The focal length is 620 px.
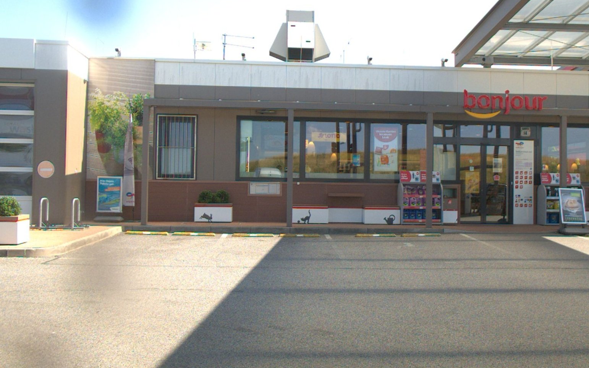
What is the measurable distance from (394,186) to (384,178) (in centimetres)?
35

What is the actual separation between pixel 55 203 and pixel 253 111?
5663 millimetres

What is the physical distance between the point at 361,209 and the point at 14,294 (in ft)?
36.2

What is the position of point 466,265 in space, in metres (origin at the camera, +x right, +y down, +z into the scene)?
(2.96, 1.34, 10.50)

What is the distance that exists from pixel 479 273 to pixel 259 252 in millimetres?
4210

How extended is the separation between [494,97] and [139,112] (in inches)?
382

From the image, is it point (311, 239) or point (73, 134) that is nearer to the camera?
point (311, 239)

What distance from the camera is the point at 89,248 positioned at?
12.1 metres

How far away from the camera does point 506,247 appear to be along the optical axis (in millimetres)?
13038

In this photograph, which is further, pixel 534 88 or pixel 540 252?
pixel 534 88

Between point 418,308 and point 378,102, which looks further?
point 378,102

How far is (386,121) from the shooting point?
1768 cm

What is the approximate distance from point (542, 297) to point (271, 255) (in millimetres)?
5267

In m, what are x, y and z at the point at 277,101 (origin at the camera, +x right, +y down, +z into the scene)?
(-0.48, -2.24, 17.56)

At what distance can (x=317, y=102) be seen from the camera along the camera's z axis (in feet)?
57.8

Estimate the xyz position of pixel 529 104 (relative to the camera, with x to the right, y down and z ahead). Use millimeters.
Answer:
(6296, -2017, 16174)

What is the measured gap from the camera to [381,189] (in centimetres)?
1763

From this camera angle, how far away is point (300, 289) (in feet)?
27.3

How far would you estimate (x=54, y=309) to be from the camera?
7.11 metres

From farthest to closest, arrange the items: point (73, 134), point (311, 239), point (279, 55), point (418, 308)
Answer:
point (279, 55) → point (73, 134) → point (311, 239) → point (418, 308)

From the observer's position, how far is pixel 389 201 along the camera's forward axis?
1762cm

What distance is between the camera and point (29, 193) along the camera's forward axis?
58.9 ft

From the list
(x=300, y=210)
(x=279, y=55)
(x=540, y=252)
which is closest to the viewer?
(x=540, y=252)
